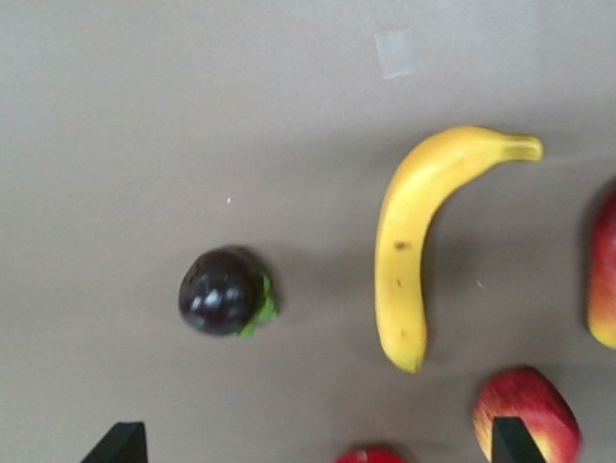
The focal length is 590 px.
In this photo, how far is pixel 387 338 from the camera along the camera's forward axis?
0.410 metres

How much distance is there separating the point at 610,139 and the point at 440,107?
0.114 meters

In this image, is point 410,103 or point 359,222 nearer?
point 410,103

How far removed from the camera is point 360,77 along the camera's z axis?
393mm

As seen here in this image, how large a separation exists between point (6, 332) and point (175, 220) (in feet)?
0.637

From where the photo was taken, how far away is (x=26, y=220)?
1.592 feet

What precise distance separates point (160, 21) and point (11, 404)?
367 millimetres

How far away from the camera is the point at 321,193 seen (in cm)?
42.4

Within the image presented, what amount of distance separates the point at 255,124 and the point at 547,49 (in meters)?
0.204

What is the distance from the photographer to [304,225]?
1.424 ft

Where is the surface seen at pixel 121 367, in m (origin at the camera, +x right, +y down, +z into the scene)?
(-0.156, 0.113, 0.509)

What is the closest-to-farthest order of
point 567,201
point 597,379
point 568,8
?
point 568,8 < point 567,201 < point 597,379

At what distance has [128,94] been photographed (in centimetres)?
43.3

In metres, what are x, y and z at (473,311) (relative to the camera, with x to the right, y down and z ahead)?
(0.123, 0.059, 0.424)

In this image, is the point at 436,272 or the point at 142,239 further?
the point at 142,239

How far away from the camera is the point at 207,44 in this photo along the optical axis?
40.9 cm

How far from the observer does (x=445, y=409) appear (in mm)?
454
